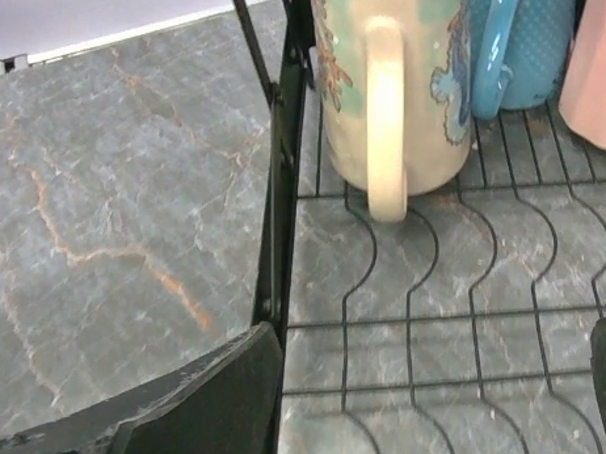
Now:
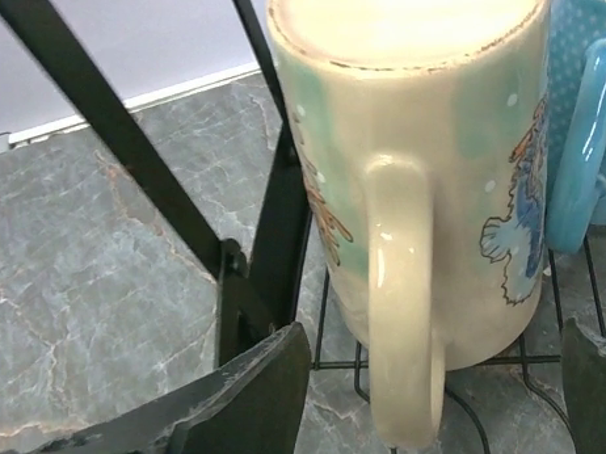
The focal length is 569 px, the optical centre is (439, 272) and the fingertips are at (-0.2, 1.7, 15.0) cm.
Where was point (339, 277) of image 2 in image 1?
[337, 122]
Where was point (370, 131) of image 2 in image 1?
[370, 3]
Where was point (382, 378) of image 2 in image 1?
[374, 178]
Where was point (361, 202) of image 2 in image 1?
[361, 53]
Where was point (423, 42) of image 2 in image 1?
out of view
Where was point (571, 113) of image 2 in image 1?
[485, 18]
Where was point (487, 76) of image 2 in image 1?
out of view
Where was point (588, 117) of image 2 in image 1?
[496, 20]
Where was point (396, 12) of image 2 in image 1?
out of view
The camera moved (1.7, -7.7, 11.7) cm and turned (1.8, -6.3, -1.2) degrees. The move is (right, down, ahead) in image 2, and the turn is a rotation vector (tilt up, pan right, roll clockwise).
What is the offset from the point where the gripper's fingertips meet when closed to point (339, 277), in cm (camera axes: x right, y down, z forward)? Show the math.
Same point in image 1: (337, 122)
Lens distortion: small
Without the rotation = (337, 122) rotated by (-1.8, 6.3, 1.2) degrees = (404, 141)
Parallax in y = 141 - 277 = -136 px
Pixels from centre = 141 - 272 = -131 px
Depth = (focal length * move down - pixels from centre * move ahead) / parallax = (569 * (-7.7) - (-131) * 11.7) / (-136) = (-4381.3 - (-1532.7)) / (-136) = -2848.6 / (-136) = 20.9 cm
Right of the camera = (x - centre x) * depth / focal length = (339 - 439) * 20.9 / 569 = -3.7 cm
Down from the camera = (y - centre y) * depth / focal length = (277 - 272) * 20.9 / 569 = 0.2 cm
From the fingertips = (right, down, depth) - fingertips = (-3.7, 0.2, 20.9) - (-0.2, 1.7, 15.0) = (-3.5, -1.5, 5.9) cm
Between the fingers? no
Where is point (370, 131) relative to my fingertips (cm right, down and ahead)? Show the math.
Same point in image 1: (370, 3)
Lens distortion: small
Without the rotation = (370, 3) rotated by (-1.8, 6.3, 1.2) degrees = (439, 26)
Parallax in y = 26 - 131 = -105 px
Pixels from centre = 26 - 272 = -246 px
Depth = (focal length * move down - pixels from centre * move ahead) / parallax = (569 * (-7.7) - (-246) * 11.7) / (-105) = (-4381.3 - (-2878.2)) / (-105) = -1503.1 / (-105) = 14.3 cm
Right of the camera = (x - centre x) * depth / focal length = (370 - 439) * 14.3 / 569 = -1.7 cm
Down from the camera = (y - centre y) * depth / focal length = (131 - 272) * 14.3 / 569 = -3.5 cm
From the fingertips = (right, down, depth) - fingertips = (-1.7, -3.5, 14.3) - (-0.2, 1.7, 15.0) = (-1.5, -5.2, -0.7) cm
Between the fingers? no
